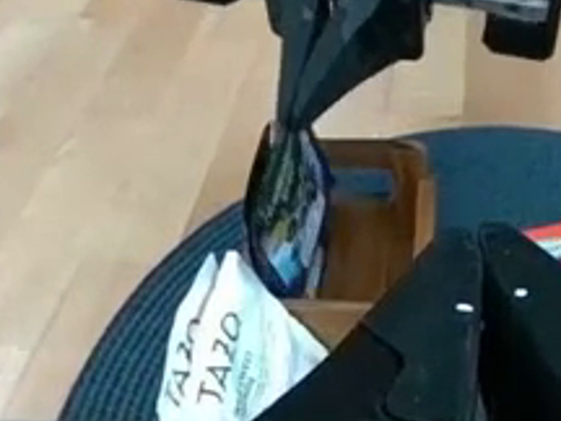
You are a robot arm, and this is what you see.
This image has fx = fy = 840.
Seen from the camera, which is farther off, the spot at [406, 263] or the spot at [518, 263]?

the spot at [406, 263]

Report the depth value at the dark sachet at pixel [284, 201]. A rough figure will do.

34 cm

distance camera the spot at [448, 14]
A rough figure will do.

57 cm

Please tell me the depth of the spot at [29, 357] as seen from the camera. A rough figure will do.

40 cm

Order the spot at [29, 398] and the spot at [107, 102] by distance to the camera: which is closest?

the spot at [29, 398]

